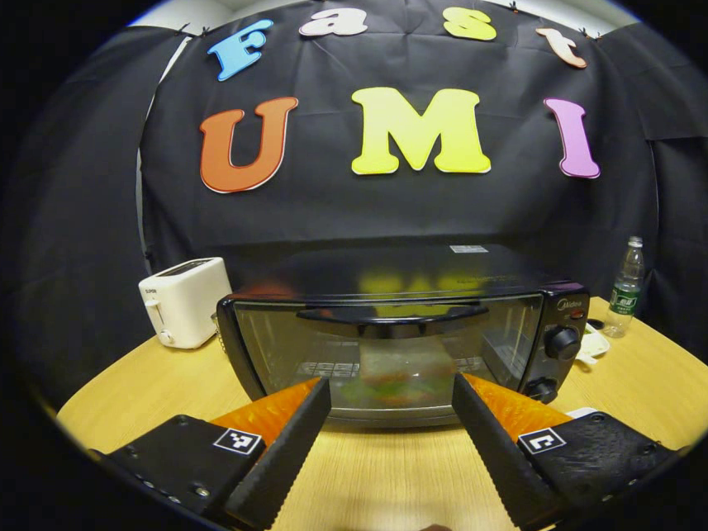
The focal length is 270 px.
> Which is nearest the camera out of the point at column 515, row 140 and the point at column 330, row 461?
the point at column 330, row 461
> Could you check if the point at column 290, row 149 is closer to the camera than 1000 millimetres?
yes
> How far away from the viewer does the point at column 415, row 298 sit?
177 millimetres
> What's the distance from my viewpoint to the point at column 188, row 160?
616 millimetres
